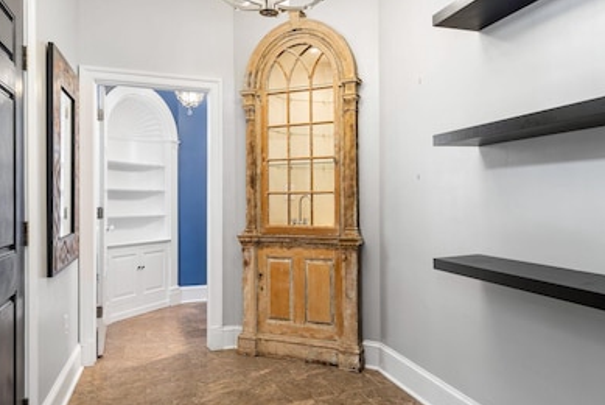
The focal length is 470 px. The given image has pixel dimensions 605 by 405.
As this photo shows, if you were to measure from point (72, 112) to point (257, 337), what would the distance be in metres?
2.04

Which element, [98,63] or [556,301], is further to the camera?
[98,63]

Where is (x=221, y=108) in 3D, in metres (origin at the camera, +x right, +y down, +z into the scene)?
(-0.63, -0.74, 3.77)

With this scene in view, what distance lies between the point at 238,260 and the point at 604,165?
2.75 metres

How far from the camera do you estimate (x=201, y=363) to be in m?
3.53

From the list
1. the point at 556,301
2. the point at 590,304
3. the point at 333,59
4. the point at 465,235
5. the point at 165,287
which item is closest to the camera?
the point at 590,304

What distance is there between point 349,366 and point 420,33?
225 cm

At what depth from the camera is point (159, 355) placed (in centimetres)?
376

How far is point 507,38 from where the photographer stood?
2.07 m

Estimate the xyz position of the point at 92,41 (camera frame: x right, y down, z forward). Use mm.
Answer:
(-1510, -1169, 3521)

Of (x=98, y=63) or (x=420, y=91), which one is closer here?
(x=420, y=91)

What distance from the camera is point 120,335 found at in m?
4.36

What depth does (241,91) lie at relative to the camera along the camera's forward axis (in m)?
3.69

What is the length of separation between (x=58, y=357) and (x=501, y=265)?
247 centimetres

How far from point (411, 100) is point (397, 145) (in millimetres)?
321

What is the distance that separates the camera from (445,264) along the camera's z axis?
209 centimetres

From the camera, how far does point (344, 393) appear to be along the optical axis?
294 cm

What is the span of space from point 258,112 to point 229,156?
43 cm

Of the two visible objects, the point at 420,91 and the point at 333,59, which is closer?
the point at 420,91

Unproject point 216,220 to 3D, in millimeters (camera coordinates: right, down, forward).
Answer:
(-663, 138, 3799)

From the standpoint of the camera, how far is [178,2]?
3.73 meters

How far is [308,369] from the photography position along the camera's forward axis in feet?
10.9

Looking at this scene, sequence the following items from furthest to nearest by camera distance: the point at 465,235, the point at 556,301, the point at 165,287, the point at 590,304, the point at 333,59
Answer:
the point at 165,287
the point at 333,59
the point at 465,235
the point at 556,301
the point at 590,304
